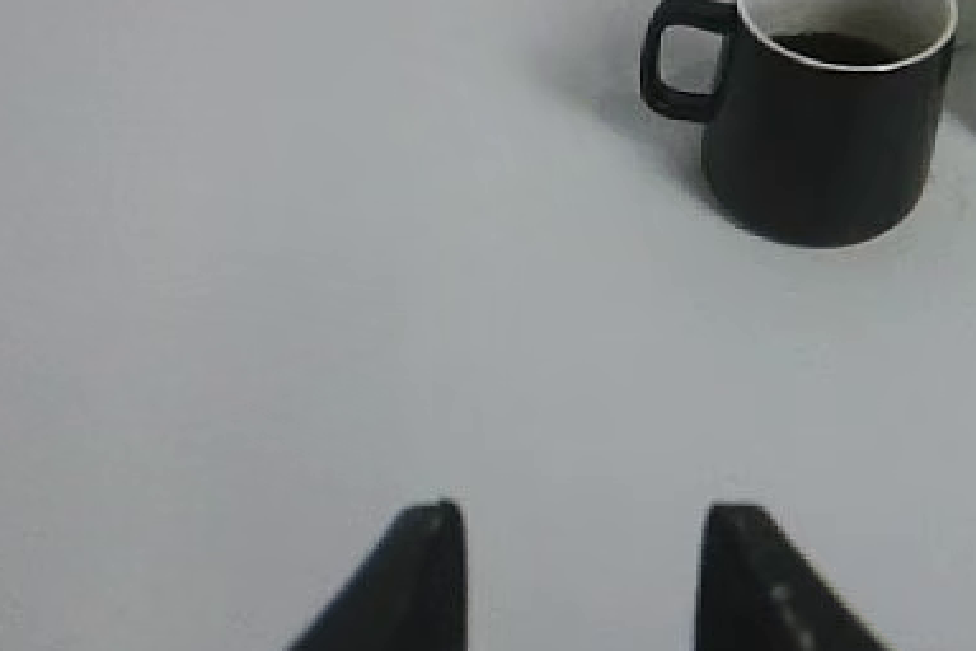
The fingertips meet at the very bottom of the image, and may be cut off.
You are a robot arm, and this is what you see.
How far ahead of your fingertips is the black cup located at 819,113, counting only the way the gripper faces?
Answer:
Approximately 33.4 cm
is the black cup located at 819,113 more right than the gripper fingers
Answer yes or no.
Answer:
Yes
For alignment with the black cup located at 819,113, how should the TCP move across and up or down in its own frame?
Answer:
9.0 cm right and 3.5 cm down
